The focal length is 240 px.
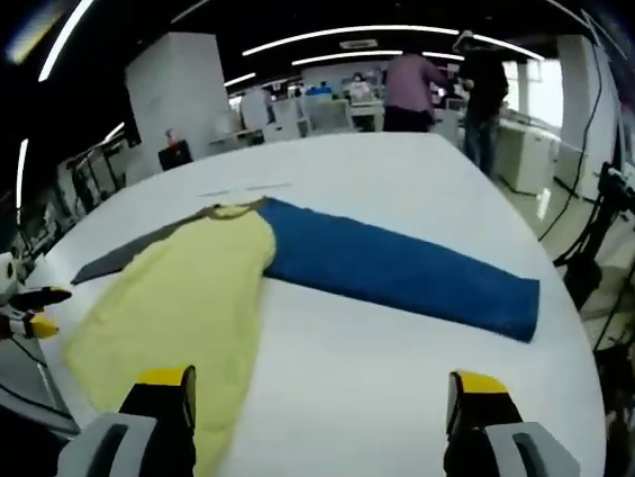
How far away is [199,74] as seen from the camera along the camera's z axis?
7.633ft

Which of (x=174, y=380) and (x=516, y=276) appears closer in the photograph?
(x=174, y=380)

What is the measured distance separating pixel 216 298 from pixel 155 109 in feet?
10.67

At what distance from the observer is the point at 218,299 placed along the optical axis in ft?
0.78

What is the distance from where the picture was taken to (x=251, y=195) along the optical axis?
498 mm

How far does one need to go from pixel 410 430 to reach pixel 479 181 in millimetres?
478

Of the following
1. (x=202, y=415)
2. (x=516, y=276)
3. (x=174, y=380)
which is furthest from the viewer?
(x=516, y=276)

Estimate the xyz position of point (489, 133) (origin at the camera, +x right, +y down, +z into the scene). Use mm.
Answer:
(1479, -961, 1535)

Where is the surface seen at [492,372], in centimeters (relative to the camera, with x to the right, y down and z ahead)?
(13.3, 9.6, 12.1)

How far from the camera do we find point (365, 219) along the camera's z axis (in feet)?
1.09

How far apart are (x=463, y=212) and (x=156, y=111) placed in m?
3.34

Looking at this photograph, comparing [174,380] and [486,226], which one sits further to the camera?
[486,226]

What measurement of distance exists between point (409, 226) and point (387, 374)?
20.4 cm

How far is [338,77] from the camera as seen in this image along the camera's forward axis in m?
4.98

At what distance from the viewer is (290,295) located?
0.23 meters

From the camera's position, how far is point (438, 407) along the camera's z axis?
0.11 m

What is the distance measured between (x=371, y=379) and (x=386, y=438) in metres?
0.05

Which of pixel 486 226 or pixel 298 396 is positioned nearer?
pixel 298 396

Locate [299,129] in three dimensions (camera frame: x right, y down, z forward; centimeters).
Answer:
(-18.0, -111.2, 225.7)

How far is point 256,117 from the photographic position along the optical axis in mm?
2252

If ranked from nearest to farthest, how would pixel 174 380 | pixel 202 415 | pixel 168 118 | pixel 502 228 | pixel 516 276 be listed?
pixel 174 380, pixel 202 415, pixel 516 276, pixel 502 228, pixel 168 118

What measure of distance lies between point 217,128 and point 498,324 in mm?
2924

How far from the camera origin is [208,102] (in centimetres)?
259.1
